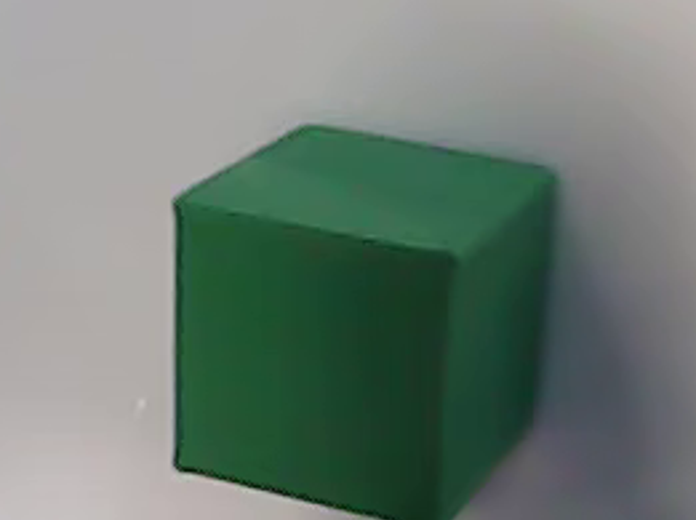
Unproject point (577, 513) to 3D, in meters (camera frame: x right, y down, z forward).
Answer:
(0.018, 0.020, 0.113)

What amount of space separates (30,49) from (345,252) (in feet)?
0.147

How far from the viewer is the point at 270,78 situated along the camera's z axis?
112 millimetres

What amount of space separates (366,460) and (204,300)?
0.015 m

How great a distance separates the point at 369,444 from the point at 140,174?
3.7cm

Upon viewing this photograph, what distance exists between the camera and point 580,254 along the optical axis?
10.7cm

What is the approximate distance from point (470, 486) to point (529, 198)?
20 mm

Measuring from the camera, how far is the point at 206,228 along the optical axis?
0.093 m

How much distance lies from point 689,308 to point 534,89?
20 millimetres

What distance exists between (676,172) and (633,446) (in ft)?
0.072

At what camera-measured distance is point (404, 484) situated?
9.3 cm

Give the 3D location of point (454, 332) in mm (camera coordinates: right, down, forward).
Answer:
(7, 4, 90)

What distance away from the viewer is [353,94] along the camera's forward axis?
109mm

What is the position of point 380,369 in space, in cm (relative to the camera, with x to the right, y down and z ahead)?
(0.2, 0.7, 9.2)

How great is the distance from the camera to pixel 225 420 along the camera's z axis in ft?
0.317

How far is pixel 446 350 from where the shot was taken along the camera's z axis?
0.090 m

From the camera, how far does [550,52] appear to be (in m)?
0.103

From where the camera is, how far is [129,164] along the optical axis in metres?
0.119
